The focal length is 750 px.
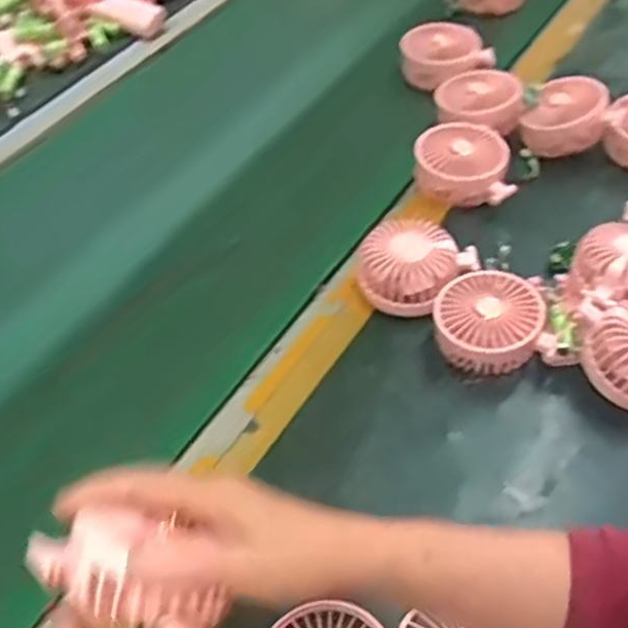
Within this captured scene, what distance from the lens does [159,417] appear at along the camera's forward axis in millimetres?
695

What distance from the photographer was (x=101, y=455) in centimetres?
69.6

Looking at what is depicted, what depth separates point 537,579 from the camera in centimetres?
38.5

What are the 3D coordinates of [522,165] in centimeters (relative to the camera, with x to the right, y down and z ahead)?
(20.7, -14.4, 75.1)

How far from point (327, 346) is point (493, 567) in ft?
0.936

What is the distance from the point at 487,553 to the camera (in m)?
0.386

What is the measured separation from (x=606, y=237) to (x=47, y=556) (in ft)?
1.595

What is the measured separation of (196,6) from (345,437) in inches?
28.03

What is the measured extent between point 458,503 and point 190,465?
20.9cm

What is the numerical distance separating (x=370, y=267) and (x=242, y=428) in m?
0.182

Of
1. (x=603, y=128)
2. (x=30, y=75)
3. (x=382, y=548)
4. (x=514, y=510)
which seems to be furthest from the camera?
(x=30, y=75)

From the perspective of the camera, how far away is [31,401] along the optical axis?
695mm

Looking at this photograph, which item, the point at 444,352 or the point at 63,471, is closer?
the point at 444,352

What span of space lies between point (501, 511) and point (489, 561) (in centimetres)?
14.6

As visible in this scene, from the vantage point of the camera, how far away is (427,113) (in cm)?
88.3

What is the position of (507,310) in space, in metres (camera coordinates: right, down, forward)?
(0.155, -0.002, 0.591)

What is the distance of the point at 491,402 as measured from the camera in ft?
1.925

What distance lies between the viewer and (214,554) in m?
0.357

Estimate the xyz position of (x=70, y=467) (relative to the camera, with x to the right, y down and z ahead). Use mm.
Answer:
(-220, 141, 695)

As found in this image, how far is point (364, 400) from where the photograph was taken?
0.599m

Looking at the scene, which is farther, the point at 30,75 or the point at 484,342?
the point at 30,75

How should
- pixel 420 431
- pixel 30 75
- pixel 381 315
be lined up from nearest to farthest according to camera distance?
1. pixel 420 431
2. pixel 381 315
3. pixel 30 75

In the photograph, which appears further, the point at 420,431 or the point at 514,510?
the point at 420,431
